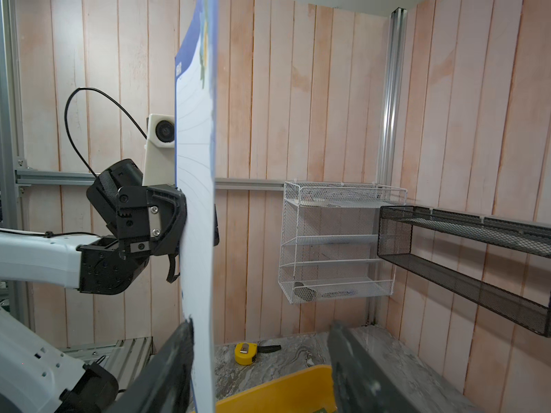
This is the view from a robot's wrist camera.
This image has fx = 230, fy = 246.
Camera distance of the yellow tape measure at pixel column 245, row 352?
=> roughly 23.4 in
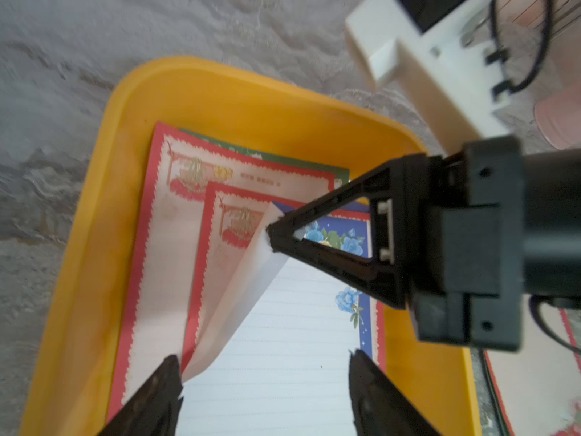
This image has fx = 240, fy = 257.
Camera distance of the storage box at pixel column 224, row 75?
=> roughly 6.3 in
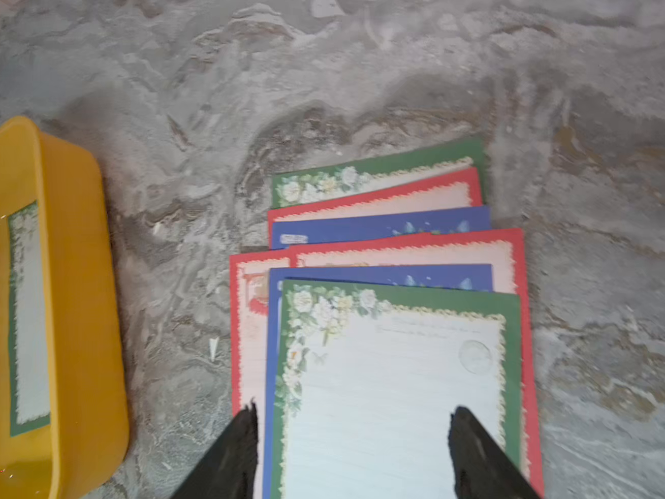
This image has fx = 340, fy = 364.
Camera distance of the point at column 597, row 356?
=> roughly 7.3 in
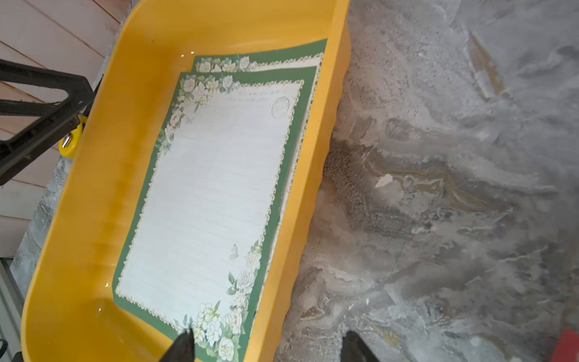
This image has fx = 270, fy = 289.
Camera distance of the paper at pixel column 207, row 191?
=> roughly 10.1 in
